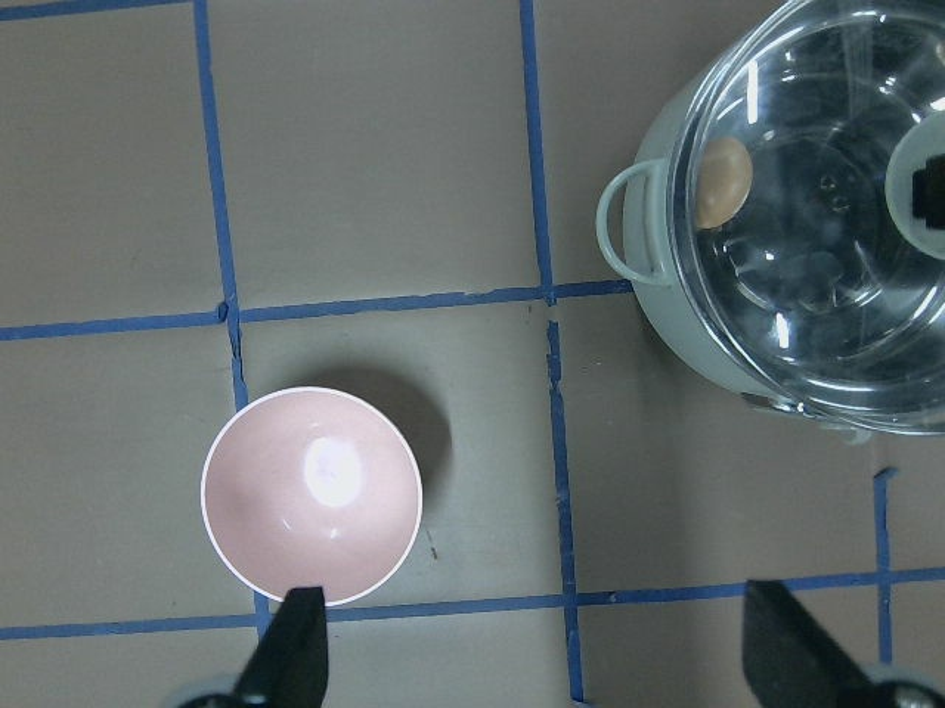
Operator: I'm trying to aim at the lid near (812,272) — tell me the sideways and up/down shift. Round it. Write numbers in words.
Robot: Right: eight inches, up: three inches
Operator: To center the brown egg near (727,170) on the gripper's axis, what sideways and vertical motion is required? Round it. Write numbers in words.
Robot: Right: six inches, up: six inches
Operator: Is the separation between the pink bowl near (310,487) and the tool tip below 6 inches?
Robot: No
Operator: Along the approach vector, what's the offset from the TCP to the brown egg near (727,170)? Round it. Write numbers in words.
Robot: Eleven inches
